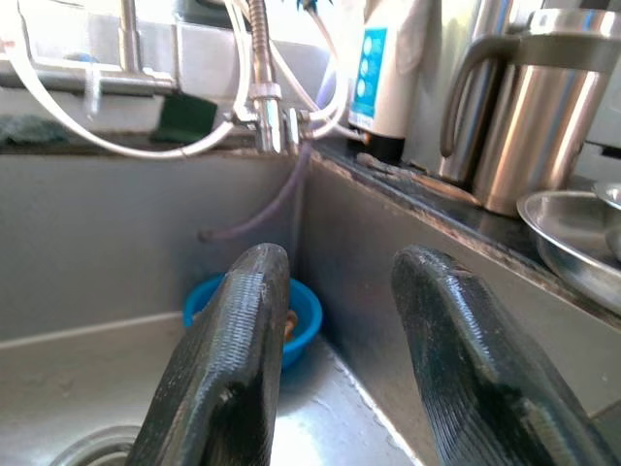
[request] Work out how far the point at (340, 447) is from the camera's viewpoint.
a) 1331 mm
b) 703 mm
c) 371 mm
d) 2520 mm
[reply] c
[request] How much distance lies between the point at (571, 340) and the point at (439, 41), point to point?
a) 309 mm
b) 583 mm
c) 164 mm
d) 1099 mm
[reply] a
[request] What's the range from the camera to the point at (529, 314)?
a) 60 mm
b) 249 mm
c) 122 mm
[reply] b
